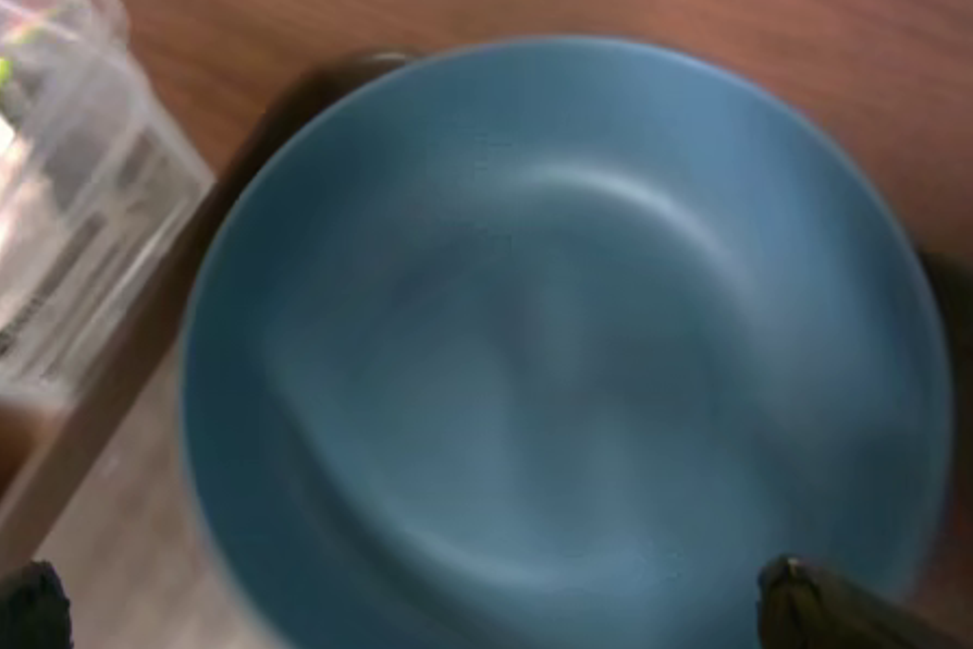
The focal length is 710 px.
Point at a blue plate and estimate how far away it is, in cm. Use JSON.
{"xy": [567, 386], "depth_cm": 23.3}
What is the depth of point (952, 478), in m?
0.205
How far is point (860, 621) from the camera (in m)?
0.076
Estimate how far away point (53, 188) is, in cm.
20.0
